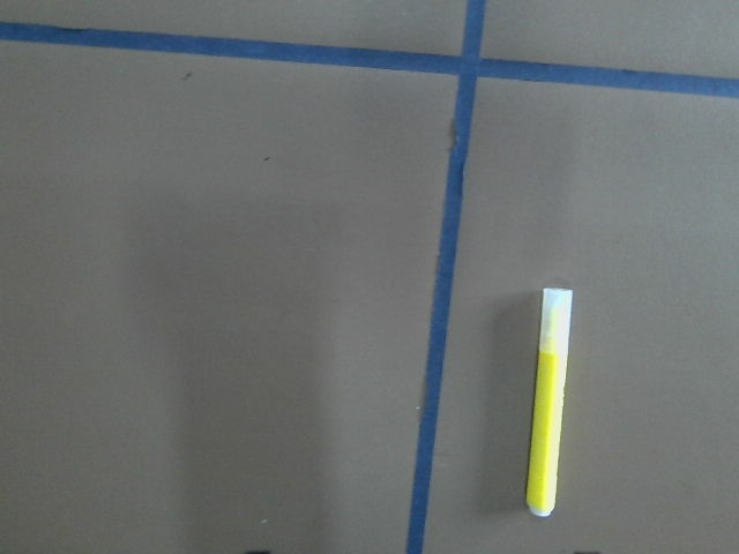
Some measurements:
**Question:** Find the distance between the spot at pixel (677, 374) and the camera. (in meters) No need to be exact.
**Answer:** roughly 0.31 meters

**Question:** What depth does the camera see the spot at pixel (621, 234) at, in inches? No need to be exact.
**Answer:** roughly 12 inches

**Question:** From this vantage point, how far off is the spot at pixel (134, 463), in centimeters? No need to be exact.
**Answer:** roughly 33 centimeters

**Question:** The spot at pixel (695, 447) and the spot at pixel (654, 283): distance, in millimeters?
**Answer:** roughly 102 millimeters

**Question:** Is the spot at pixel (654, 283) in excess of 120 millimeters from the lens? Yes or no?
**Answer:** yes

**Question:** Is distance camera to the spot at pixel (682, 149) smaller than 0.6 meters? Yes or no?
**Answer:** yes

